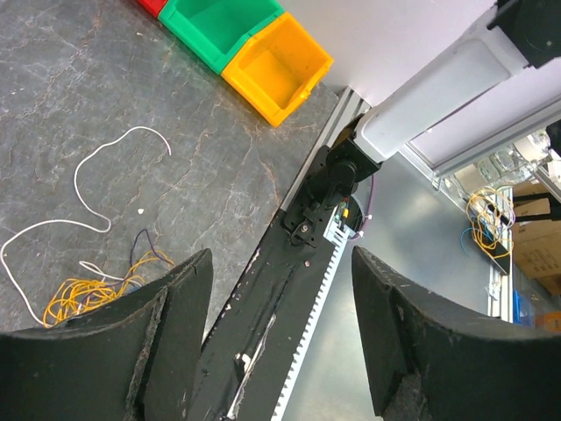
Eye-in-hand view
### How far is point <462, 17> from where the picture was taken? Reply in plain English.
The picture puts point <462, 17> at a depth of 58.5 centimetres.

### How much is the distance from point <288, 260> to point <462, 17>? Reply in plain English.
The estimated distance from point <462, 17> to point <288, 260> is 51.0 centimetres.

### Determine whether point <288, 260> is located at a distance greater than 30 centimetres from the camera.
Yes.

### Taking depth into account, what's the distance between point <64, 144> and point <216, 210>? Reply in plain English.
Point <216, 210> lies at a distance from point <64, 144> of about 19.6 centimetres.

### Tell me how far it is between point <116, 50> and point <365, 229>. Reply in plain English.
Between point <116, 50> and point <365, 229>, the distance is 48.0 centimetres.

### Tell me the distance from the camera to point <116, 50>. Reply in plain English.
The camera is separated from point <116, 50> by 48.3 centimetres.

